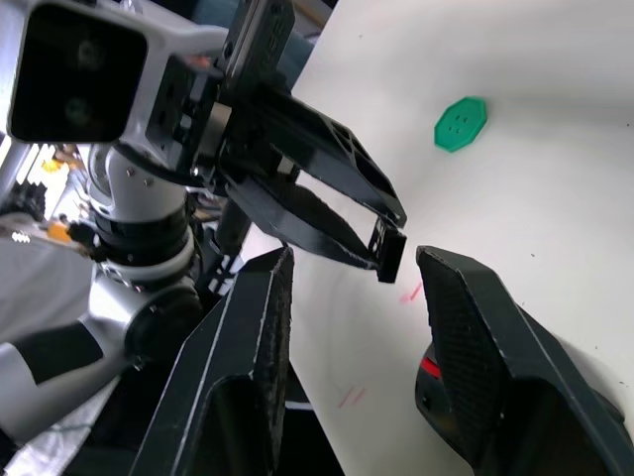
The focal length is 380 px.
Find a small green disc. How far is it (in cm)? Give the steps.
Pixel: (463, 119)
Edge pixels: (444, 149), (478, 97)
Size in pixels = sqrt((478 - 444)^2 + (149 - 97)^2) = 62 px
True size: about 4.5 cm
Depth = focal length * true size / size in pixels = 380 * 4.5 / 62 = 27.6 cm
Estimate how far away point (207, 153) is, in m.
0.140
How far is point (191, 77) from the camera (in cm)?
13.0
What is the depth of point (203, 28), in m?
0.155
